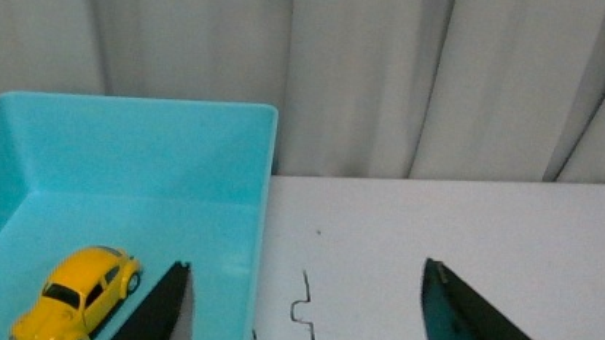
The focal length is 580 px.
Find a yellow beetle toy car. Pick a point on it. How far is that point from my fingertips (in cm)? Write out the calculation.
Where the fingertips would meet: at (295, 265), depth ≈ 10.2 cm
Yellow beetle toy car: at (96, 276), depth ≈ 39.9 cm
Ahead = object depth - fingertip depth = 39.9 - 10.2 = 29.7 cm
Right of the fingertips ≈ -11.0 cm
Down from the fingertips ≈ 7.0 cm
Straight-line distance = √(ahead² + right² + down²) = √(29.7² + (-11.0)² + 7.0²) = 32.4 cm
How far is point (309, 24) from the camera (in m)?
0.475
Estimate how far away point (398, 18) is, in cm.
47.3
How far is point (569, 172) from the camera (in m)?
0.565
